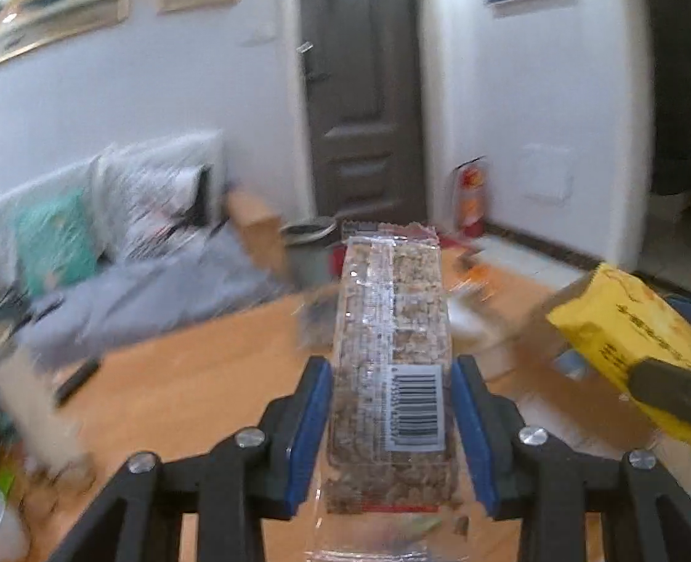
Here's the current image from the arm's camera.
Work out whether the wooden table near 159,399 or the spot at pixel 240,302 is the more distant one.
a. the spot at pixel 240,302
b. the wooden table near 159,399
a
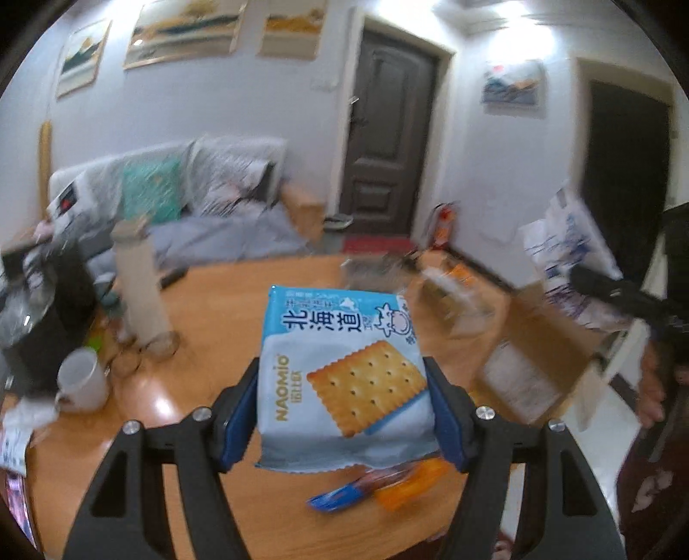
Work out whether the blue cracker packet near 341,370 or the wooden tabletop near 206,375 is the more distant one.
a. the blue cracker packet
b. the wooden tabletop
b
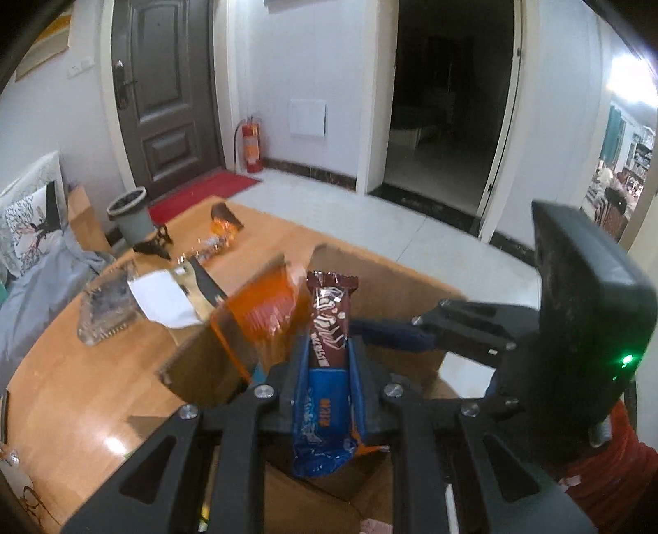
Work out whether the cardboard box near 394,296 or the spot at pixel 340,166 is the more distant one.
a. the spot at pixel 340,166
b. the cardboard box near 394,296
a
